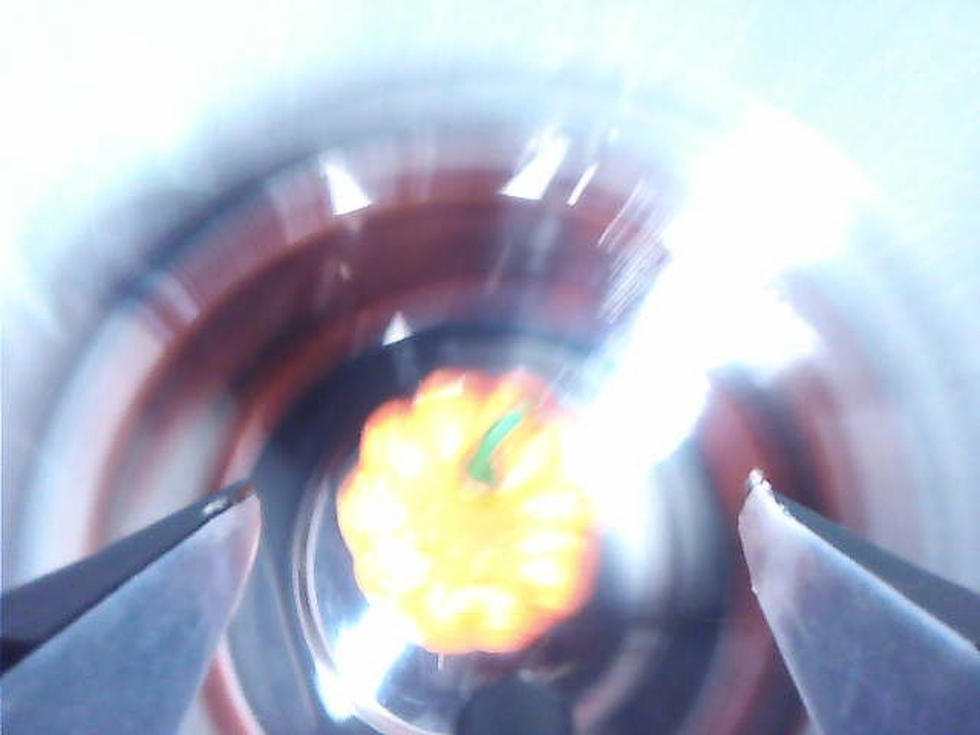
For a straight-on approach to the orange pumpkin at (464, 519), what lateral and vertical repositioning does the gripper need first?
left by 0.010 meters, down by 0.036 meters
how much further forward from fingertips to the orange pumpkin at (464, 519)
0.047 meters
